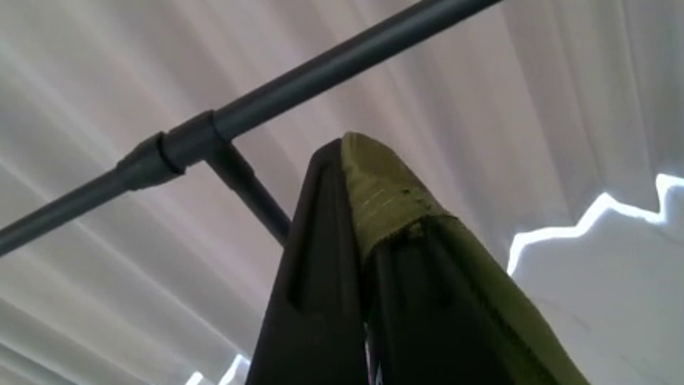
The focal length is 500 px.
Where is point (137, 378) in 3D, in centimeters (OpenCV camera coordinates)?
(-66.6, 60.3, 160.4)

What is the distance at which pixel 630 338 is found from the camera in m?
1.245

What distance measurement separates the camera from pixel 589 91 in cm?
118.0

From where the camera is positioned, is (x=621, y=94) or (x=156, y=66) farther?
(x=621, y=94)

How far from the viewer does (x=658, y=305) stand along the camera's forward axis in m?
1.263

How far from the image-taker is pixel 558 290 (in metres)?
1.394

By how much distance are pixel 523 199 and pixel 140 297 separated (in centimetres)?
108.6

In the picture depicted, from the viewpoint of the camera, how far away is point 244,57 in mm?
957

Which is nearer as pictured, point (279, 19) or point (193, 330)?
point (279, 19)

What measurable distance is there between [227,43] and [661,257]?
3.891 ft

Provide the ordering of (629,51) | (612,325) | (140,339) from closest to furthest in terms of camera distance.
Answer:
1. (629,51)
2. (612,325)
3. (140,339)

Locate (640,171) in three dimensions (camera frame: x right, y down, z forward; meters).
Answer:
(0.750, -0.055, 1.323)

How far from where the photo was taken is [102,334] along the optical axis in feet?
4.741

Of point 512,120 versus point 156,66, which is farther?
point 512,120

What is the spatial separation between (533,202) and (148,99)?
1026 mm

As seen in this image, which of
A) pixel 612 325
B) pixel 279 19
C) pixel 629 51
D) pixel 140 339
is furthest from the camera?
pixel 140 339

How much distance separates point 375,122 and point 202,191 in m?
0.433

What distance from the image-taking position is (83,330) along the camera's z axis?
141.7 centimetres

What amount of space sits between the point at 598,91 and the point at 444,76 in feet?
1.239

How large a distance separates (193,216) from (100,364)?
0.699 meters

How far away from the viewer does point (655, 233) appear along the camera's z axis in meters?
1.380

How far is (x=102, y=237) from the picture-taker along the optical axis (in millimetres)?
1197

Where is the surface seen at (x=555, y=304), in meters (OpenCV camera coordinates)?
(0.554, 0.292, 1.373)
